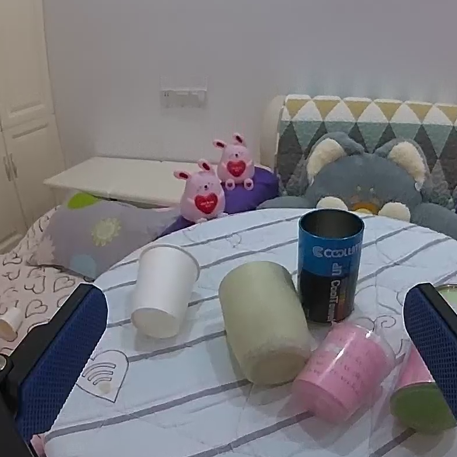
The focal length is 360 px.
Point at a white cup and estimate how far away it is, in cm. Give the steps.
Pixel: (168, 271)
Opposite edges: (135, 282), (189, 299)
Span in pixels = sqrt((189 - 135)^2 + (299 - 282)^2) = 57 px
Real span: about 5.9 cm
Depth = focal length * real span / span in pixels = 360 * 5.9 / 57 = 37.3 cm
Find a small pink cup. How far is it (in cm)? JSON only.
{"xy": [353, 358], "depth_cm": 25.1}
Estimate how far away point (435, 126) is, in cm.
105.7
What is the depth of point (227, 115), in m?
1.496
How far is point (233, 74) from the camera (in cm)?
142.0
